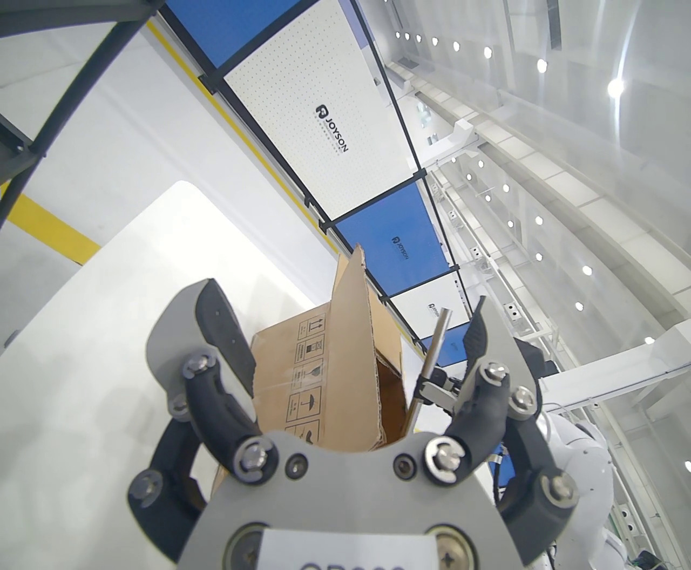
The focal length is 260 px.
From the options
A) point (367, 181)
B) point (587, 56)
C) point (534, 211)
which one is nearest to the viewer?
point (367, 181)

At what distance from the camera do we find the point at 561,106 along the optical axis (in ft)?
16.735

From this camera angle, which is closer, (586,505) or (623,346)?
(586,505)

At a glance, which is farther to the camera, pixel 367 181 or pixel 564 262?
pixel 564 262

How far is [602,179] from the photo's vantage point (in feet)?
17.405

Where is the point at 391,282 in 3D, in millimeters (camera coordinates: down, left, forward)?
(-34, -522, 3429)

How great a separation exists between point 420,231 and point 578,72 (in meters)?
4.831

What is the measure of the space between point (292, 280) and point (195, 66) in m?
1.662

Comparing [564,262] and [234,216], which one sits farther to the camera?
[564,262]

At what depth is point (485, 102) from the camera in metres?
6.849

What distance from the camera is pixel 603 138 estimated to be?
4.647 meters

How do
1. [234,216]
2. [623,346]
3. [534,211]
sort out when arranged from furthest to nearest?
[534,211] > [623,346] > [234,216]

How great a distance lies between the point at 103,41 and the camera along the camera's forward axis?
305 millimetres

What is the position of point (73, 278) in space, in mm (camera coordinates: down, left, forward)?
(-7, 287, 247)

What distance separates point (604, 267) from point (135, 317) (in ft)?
29.045

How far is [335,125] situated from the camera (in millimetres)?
2016

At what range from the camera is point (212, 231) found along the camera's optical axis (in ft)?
1.483

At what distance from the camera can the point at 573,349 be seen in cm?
637.0

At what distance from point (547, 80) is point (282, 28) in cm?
626.3

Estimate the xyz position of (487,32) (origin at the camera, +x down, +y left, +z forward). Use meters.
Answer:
(-5.749, -3.052, 5.377)

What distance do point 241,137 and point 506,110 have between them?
763.1 cm

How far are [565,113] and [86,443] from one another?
309.67 inches

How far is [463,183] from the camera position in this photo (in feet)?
27.071
